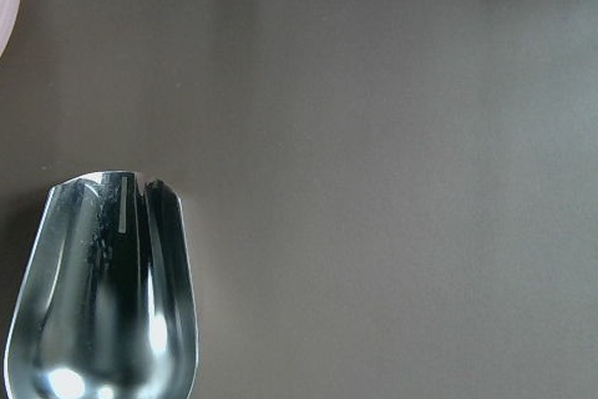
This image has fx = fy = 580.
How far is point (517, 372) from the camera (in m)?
0.33
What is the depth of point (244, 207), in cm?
32.9
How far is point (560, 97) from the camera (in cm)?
32.5
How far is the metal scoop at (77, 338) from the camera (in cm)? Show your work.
Real span ≈ 9.8 cm
Edge pixels: (11, 323), (196, 367)
Span in the image = √((196 − 11)² + (367 − 323)²) = 190 px
Distance from the camera = focal length × real span ÷ span in the image = 580 × 9.8 ÷ 190 = 29.9 cm
